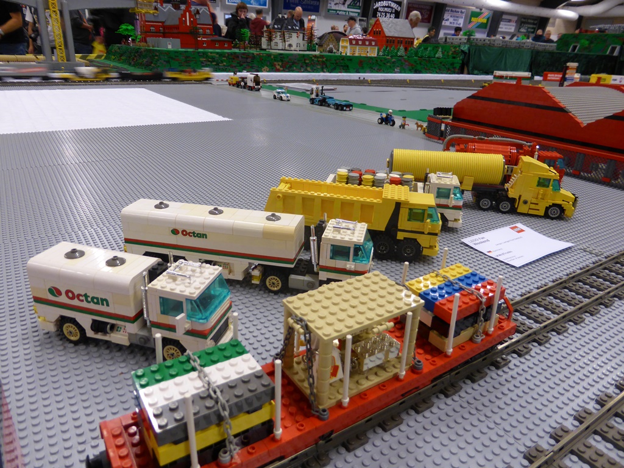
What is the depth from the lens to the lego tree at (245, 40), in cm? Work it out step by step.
Edges: (245, 28), (243, 49)
Actual size across the view ≈ 17.4 cm
Size in pixels = √((245 − 243)² + (49 − 28)²) = 21 px
Focal length ≈ 430 px
Depth = focal length × actual size / size in pixels = 430 × 17.4 / 21 = 356.3 cm
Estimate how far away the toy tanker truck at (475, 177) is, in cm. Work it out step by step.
Edges: (388, 171), (573, 193)
Actual size across the view ≈ 31.3 cm
Size in pixels = √((573 − 388)² + (193 − 171)²) = 186 px
Depth = focal length × actual size / size in pixels = 430 × 31.3 / 186 = 72.4 cm
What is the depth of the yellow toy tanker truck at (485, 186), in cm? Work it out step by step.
Edges: (387, 170), (575, 194)
Actual size across the view ≈ 31.8 cm
Size in pixels = √((575 − 387)² + (194 − 170)²) = 190 px
Depth = focal length × actual size / size in pixels = 430 × 31.8 / 190 = 72.0 cm
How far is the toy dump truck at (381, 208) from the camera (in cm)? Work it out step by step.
Edges: (264, 208), (442, 224)
Actual size across the view ≈ 23.3 cm
Size in pixels = √((442 − 264)² + (224 − 208)²) = 179 px
Depth = focal length × actual size / size in pixels = 430 × 23.3 / 179 = 56.0 cm
